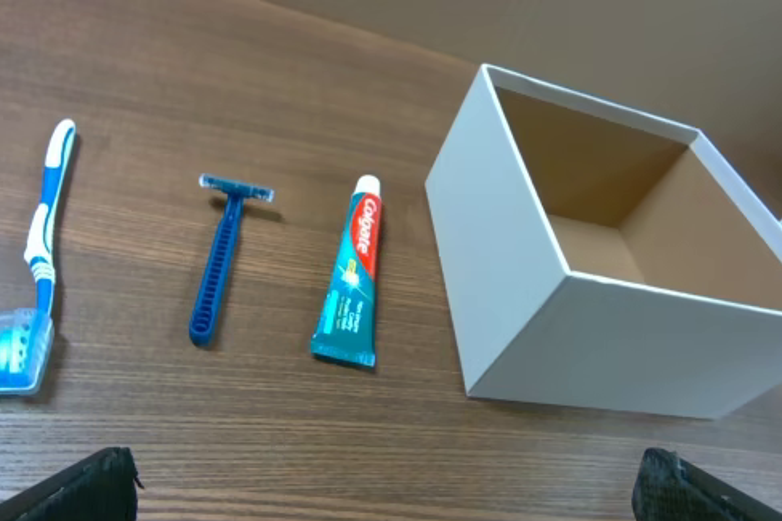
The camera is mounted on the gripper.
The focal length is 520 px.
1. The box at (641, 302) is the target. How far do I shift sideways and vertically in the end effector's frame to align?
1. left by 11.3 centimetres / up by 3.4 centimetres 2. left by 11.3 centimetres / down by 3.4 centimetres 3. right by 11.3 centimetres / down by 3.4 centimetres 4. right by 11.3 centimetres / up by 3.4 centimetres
3
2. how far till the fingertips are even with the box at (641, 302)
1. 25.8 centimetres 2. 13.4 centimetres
2
